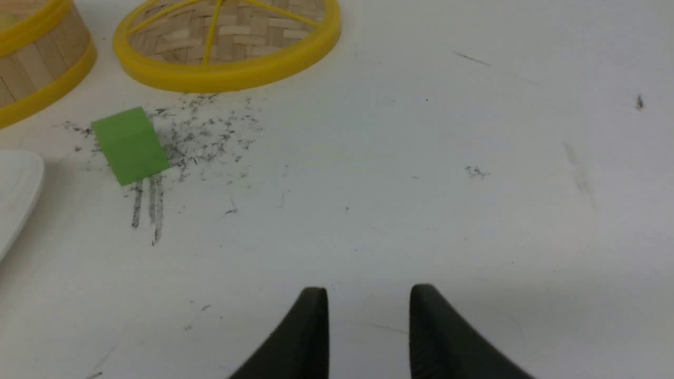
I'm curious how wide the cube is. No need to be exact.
Around 3 cm.
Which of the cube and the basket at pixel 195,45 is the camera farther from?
The basket.
